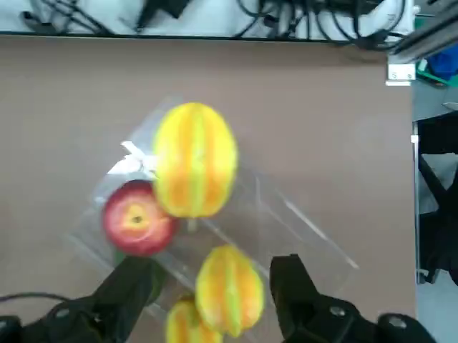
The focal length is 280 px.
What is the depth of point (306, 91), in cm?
45.7
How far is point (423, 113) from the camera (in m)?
1.44
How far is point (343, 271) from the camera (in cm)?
47.4
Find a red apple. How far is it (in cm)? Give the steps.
Pixel: (137, 225)
Edge pixels: (115, 190), (158, 251)
Span in the image = sqrt((158 - 115)**2 + (251 - 190)**2) = 75 px
Real span ~ 7.5 cm
Distance from the camera = focal length * real span / span in the image = 280 * 7.5 / 75 = 28.0 cm
